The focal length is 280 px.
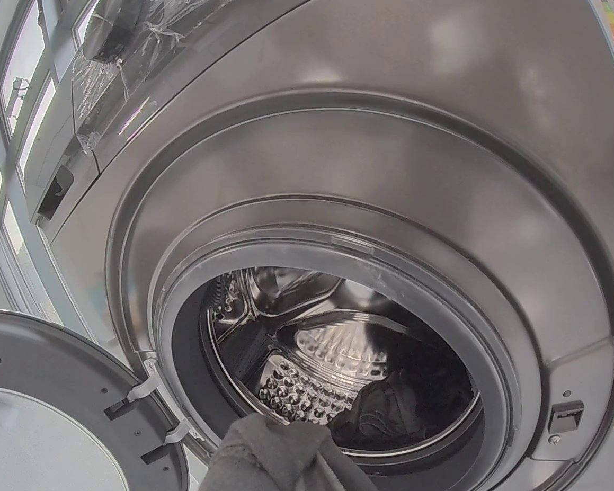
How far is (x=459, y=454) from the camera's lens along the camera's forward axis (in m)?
0.19

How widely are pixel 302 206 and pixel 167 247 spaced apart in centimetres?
11.9

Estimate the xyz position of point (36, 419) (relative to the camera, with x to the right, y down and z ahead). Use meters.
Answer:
(-0.295, 0.180, 0.173)

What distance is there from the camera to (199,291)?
21.5 centimetres

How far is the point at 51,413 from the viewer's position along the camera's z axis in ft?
0.61

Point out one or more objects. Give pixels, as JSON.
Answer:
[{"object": "pinched cloth", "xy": [264, 464]}]

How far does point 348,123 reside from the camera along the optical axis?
0.396ft

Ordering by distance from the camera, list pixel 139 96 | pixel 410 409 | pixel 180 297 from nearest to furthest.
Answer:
1. pixel 139 96
2. pixel 180 297
3. pixel 410 409

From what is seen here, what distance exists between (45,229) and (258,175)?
1.012 feet

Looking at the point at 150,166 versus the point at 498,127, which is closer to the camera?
the point at 498,127

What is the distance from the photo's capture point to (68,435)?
0.19 meters

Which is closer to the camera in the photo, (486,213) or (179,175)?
(486,213)

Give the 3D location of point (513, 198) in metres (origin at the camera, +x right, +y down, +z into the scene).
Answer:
(0.086, -0.022, 0.102)

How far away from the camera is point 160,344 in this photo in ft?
0.77

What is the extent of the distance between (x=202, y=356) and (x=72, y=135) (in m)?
0.26

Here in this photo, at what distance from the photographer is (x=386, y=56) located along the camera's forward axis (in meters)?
0.10

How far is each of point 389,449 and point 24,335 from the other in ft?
1.45

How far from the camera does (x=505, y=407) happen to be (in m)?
0.13
